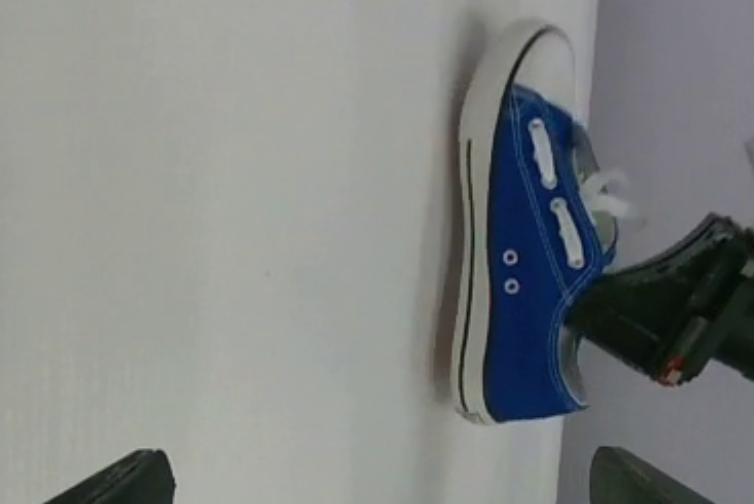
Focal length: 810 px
Q: If the gripper wants to steer clear of the white sole, which way should it move laterally?
A: left
Q: When the white sole is moved to the blue shoe, is the motion up or down in the image?
A: down
Q: Which horizontal direction should the blue shoe be moved so that it is in the centre of the image, not off to one side?
A: left
